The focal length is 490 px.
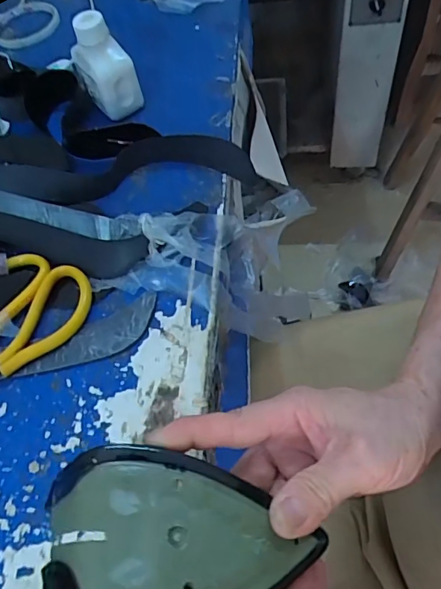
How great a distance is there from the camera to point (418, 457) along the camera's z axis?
239mm

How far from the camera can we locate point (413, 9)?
3.324 feet

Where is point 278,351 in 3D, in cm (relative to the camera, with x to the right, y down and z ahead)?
(5.8, 5.7, 48.3)

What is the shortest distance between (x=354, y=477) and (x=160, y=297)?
22.2 cm

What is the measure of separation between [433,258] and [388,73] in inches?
16.41

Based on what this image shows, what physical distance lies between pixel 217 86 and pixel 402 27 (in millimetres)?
668

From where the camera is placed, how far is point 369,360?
1.546ft

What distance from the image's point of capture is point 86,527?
0.212 m

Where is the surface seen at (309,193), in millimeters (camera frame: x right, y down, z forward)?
(241, -274, 1317)

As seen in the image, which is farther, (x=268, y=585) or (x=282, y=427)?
(x=282, y=427)

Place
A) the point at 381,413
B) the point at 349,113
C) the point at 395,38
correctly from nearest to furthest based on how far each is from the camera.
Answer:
the point at 381,413 < the point at 395,38 < the point at 349,113

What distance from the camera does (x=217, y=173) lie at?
0.461m

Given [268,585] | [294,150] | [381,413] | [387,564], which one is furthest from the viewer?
[294,150]

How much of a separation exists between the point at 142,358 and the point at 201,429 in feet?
0.484

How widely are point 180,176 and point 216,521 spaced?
0.331m

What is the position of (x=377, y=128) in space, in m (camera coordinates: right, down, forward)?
(0.381, -0.402, 1.182)

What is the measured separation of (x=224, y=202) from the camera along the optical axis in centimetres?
45.3

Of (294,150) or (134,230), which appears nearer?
(134,230)

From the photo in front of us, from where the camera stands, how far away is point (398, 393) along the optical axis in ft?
0.857

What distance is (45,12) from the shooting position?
617mm

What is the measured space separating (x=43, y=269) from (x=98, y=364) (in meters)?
0.106

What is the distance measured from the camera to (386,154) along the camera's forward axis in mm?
1299

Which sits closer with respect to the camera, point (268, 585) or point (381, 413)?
point (268, 585)
